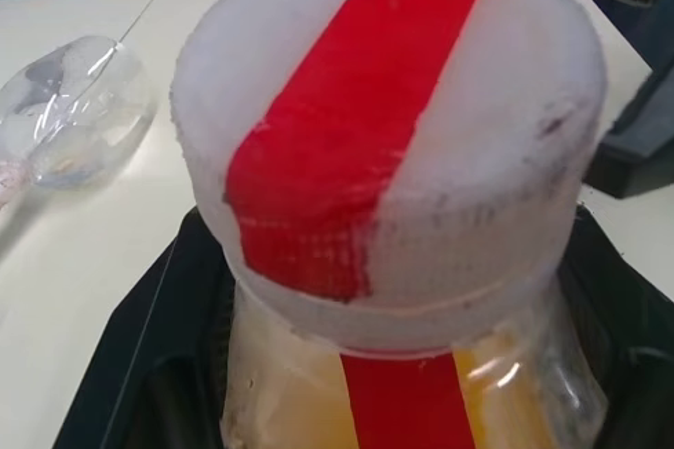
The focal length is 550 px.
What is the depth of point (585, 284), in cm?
6.5
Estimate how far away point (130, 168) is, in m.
0.313
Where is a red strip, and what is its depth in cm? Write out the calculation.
Position in the image: (408, 408)
Edges: (355, 419), (462, 399)
Apparent span = sqrt((462 - 355)**2 + (419 - 399)**2) = 109 px
True span ~ 1.2 cm
Distance = focal length * true span / apparent span = 550 * 1.2 / 109 = 6.1 cm
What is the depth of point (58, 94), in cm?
30.0
